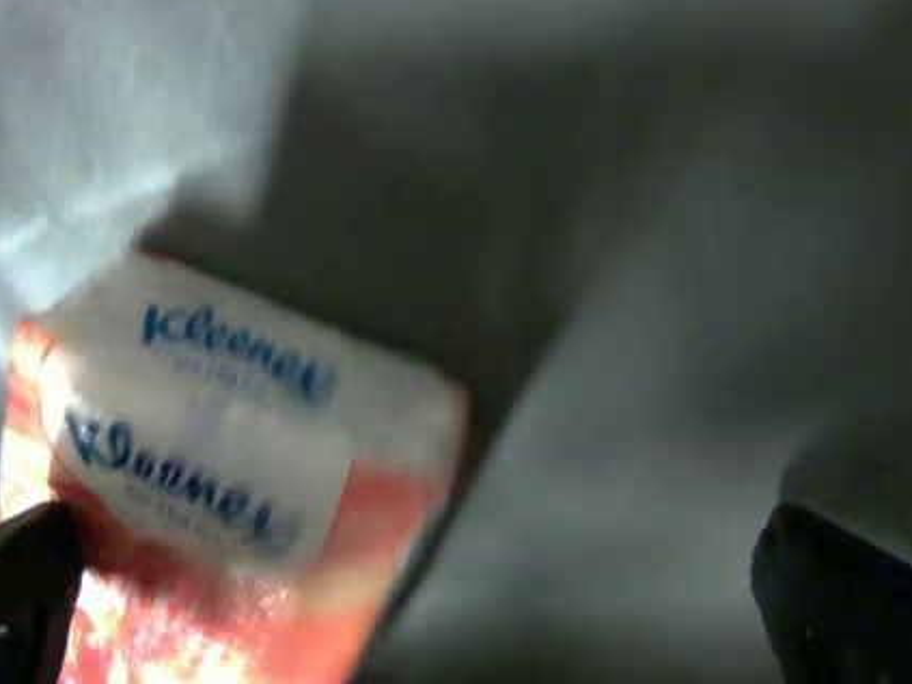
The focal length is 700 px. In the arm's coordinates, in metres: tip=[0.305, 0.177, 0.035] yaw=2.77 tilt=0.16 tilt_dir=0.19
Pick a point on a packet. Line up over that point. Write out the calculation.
Packet: pixel (240, 439)
Spot straight below the gripper: (408, 544)
Offset right in the picture ≈ -0.019 m
Offset up in the picture ≈ 0.022 m
Picture right, in the arm's axes = (cos(yaw), sin(yaw)) = (cos(2.77), sin(2.77)) = (-0.932, 0.363)
Picture up, in the arm's axes = (-sin(yaw), cos(yaw)) = (-0.363, -0.932)
Move = offset right × picture right + offset up × picture up = -0.019 × (-0.932, 0.363) + 0.022 × (-0.363, -0.932) = (0.010, -0.027) m
Goal = tip + move = (0.305, 0.177) + (0.010, -0.027) = (0.315, 0.150) m
Distance to move = √(0.010² + (-0.027)²) = 0.029 m
Lined up before the move (within 0.02 m)? 0.029 ≥ 0.02, so no
